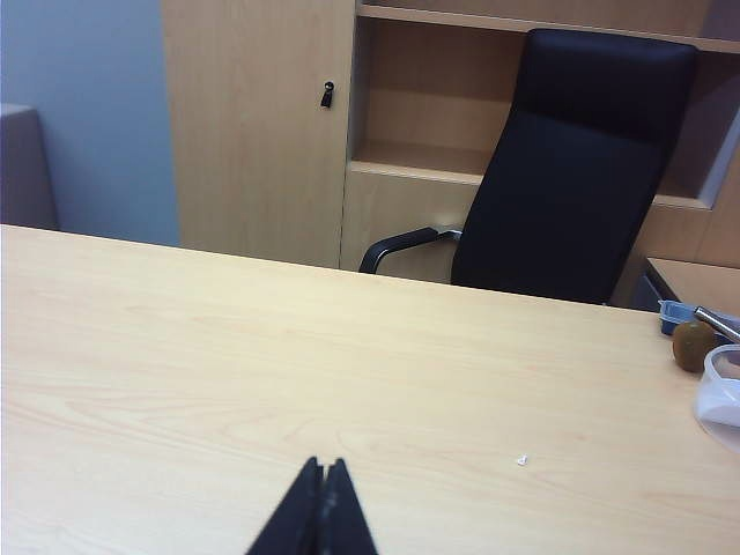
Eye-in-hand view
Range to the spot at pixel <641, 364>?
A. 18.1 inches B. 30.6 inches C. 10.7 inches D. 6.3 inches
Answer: B. 30.6 inches
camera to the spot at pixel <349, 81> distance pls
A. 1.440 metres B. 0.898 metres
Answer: A. 1.440 metres
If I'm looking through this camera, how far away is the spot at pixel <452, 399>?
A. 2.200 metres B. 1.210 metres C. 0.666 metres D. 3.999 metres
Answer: C. 0.666 metres
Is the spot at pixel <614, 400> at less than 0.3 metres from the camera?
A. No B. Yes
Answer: A. No
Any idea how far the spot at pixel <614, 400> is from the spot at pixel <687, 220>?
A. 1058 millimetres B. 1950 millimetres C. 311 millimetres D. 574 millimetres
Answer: A. 1058 millimetres
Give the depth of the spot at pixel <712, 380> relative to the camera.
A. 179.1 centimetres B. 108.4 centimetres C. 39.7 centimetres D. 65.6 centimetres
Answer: D. 65.6 centimetres
